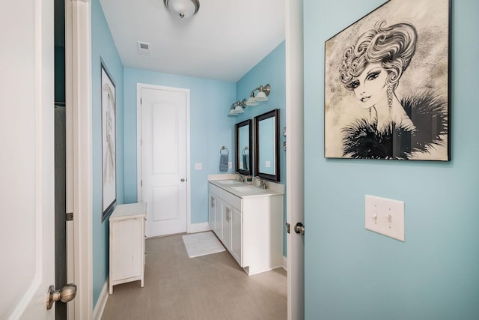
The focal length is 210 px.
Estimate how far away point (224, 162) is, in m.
3.639
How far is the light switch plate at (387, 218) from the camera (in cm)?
70.6
